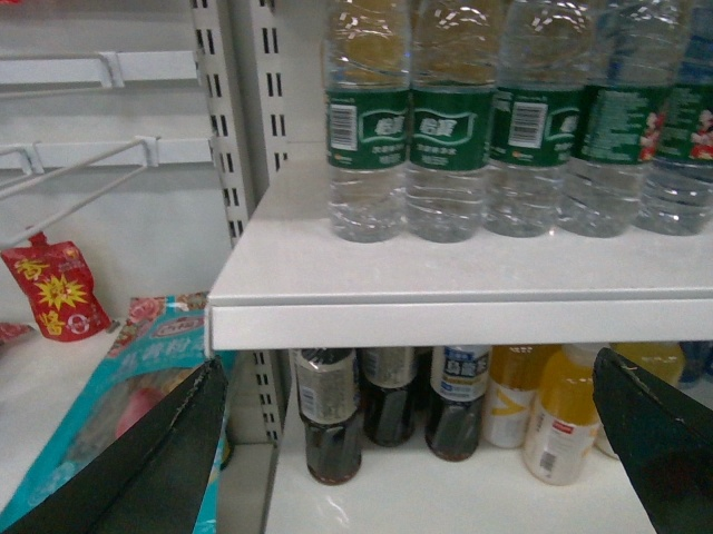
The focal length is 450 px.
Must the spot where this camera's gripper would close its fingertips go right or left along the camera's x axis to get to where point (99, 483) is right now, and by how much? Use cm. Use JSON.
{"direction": "left", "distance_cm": 4.8}

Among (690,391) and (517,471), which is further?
(690,391)

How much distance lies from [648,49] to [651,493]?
0.32 m

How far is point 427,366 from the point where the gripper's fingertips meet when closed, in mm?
429

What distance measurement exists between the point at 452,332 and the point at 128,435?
0.796 ft

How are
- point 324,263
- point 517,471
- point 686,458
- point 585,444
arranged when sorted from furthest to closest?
point 517,471 > point 585,444 > point 324,263 > point 686,458

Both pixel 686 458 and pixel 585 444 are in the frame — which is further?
pixel 585 444

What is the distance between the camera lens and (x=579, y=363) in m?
0.43

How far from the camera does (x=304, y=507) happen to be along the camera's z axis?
48.4 cm

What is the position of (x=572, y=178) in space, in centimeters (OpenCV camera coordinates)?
(16.6, -8.1, 35.9)

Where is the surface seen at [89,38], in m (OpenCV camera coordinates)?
(-0.317, -0.277, 0.509)

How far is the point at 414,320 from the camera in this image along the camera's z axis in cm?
29.6

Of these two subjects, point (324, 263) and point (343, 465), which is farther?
point (343, 465)

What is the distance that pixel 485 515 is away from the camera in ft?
1.55

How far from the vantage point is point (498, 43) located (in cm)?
30.5

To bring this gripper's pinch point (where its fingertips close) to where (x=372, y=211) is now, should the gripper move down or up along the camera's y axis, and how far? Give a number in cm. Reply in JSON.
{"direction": "up", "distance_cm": 7.5}

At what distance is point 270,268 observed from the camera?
33.2cm

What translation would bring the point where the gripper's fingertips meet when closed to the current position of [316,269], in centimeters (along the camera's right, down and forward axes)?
(-4.5, -2.9, 22.8)

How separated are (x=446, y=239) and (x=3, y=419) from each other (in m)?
0.55

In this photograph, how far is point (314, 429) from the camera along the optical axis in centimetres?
46.6

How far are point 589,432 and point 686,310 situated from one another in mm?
207

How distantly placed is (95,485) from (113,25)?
60.0cm

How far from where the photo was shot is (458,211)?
352 millimetres

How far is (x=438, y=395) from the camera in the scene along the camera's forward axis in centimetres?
48.9

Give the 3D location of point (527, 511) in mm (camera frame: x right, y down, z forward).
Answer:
(173, 250, 477)

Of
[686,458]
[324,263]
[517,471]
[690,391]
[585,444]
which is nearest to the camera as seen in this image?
[686,458]
